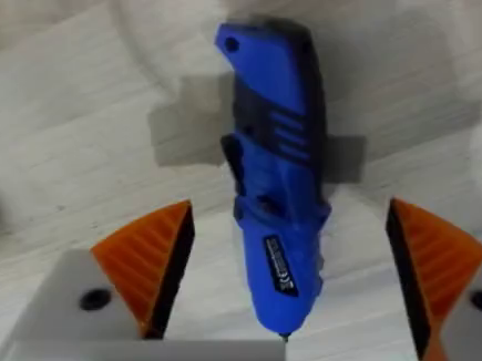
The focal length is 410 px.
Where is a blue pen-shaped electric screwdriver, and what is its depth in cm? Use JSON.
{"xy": [275, 189], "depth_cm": 21.3}
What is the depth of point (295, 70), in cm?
18.2
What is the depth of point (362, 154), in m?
0.246
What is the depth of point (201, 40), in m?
0.207
